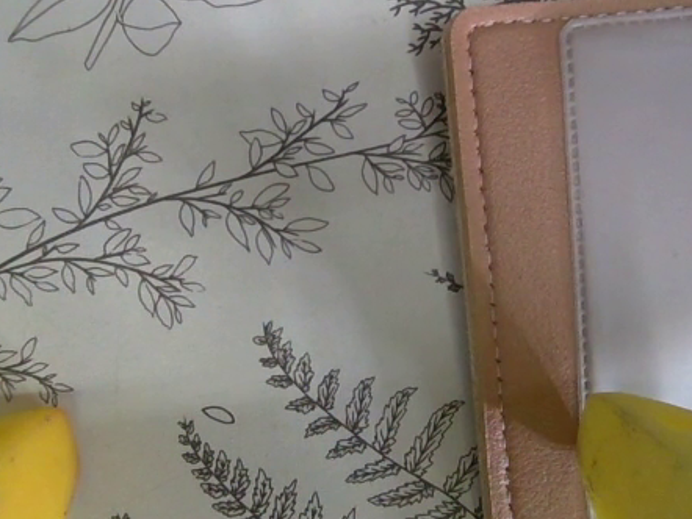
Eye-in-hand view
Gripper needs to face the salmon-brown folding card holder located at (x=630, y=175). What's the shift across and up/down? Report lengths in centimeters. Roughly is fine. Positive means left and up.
(-5, 3)
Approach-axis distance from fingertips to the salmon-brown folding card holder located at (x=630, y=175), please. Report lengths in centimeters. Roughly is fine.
2
